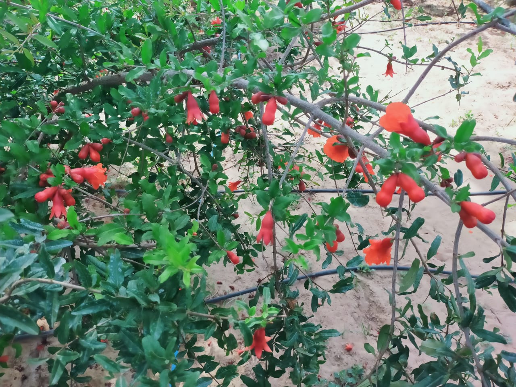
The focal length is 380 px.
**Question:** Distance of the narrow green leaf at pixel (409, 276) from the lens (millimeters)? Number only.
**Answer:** 534

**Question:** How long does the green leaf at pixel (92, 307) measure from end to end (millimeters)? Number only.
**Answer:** 46

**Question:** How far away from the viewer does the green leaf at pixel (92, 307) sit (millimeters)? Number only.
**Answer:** 453

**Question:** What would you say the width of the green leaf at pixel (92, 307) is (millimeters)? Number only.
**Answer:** 15

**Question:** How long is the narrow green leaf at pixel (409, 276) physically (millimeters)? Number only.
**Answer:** 53

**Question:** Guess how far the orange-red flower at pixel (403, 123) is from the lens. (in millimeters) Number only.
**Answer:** 458

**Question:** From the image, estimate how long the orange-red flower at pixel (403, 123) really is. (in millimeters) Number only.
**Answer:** 68

